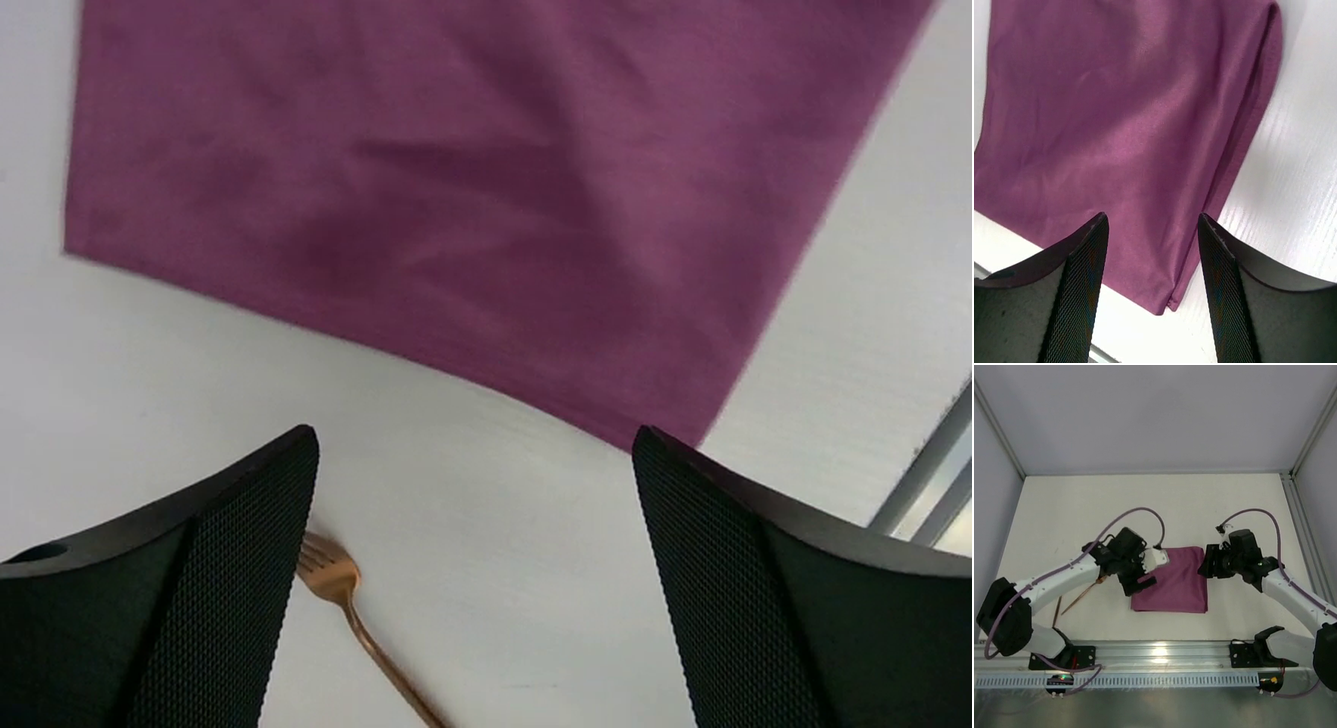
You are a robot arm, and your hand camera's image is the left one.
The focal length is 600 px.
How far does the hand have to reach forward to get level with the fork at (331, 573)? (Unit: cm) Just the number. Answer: 1.7
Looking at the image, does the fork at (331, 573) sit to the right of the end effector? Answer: no
